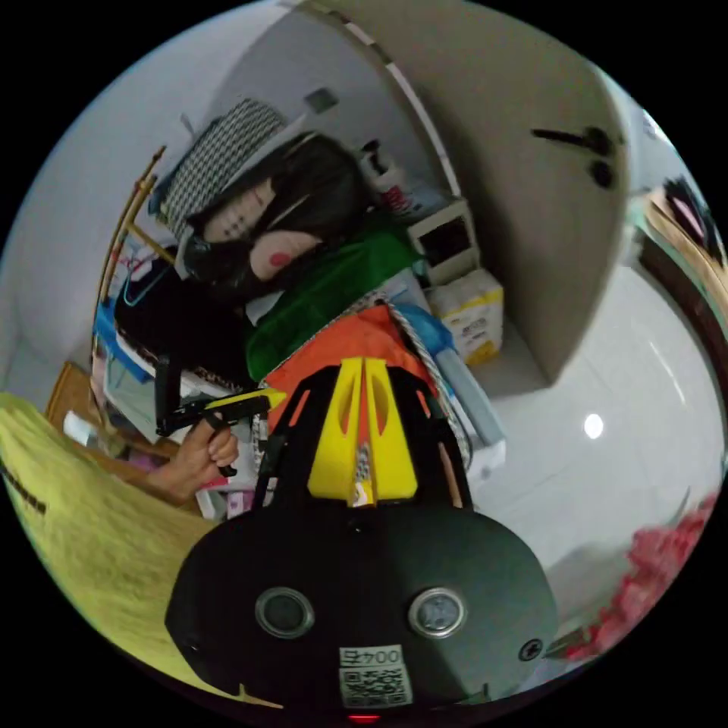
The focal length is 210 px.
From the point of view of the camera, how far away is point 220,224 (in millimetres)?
524

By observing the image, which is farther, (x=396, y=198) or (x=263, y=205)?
(x=396, y=198)

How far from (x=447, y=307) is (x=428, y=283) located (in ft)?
0.75

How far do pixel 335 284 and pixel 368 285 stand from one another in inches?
4.94

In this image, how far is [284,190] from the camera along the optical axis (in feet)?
1.66

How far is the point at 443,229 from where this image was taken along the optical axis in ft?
3.10

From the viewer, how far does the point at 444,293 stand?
1144 millimetres

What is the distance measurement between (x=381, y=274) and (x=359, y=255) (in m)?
0.10

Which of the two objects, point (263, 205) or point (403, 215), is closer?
point (263, 205)

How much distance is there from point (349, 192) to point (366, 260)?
0.26m

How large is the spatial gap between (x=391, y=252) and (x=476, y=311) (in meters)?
0.72

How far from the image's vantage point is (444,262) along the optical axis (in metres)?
1.10

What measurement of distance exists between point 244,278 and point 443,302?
3.337ft

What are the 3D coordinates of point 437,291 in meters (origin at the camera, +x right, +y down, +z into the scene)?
(0.427, -0.457, 1.168)

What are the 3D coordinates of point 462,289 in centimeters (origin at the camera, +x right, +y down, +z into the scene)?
(55.8, -45.8, 110.3)

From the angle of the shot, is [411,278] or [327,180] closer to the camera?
[327,180]

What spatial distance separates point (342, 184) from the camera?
1.801 feet

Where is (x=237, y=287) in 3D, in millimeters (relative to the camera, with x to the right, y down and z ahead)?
(-553, -347, 766)

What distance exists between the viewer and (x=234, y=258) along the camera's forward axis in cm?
65.9

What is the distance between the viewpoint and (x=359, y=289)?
0.75 metres

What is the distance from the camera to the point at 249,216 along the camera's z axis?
1.775ft
